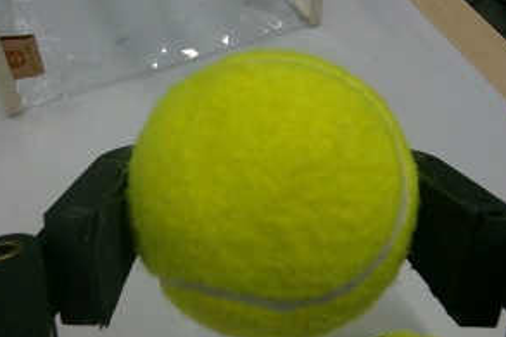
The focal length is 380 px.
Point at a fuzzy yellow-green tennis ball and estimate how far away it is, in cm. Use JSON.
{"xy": [271, 170], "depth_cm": 6.9}
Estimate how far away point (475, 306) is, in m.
0.071
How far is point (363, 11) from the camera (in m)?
0.345
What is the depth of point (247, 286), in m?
0.068
